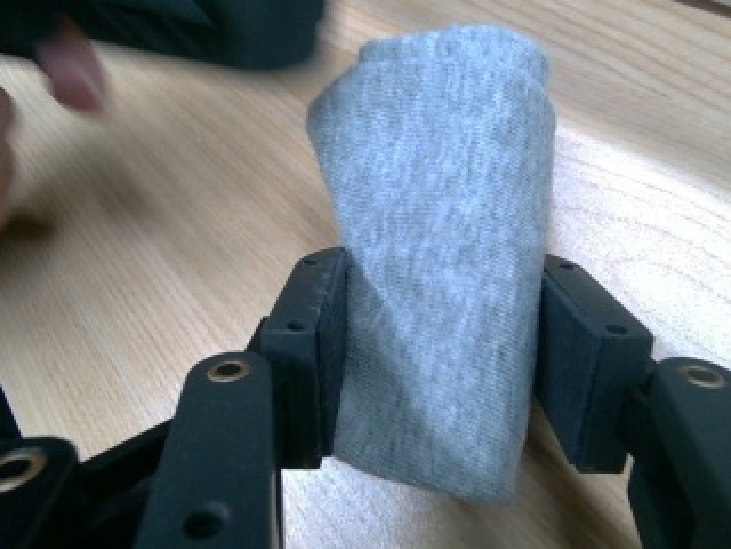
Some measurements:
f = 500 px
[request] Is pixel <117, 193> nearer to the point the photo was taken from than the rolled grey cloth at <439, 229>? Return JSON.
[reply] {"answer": false}
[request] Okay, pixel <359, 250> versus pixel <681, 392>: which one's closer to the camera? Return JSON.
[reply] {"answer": "pixel <681, 392>"}
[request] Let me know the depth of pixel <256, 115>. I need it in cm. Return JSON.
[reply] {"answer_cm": 16.6}
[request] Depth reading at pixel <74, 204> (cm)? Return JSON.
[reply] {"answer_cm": 18.0}
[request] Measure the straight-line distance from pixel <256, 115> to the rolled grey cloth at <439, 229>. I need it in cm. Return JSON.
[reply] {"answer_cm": 10.6}
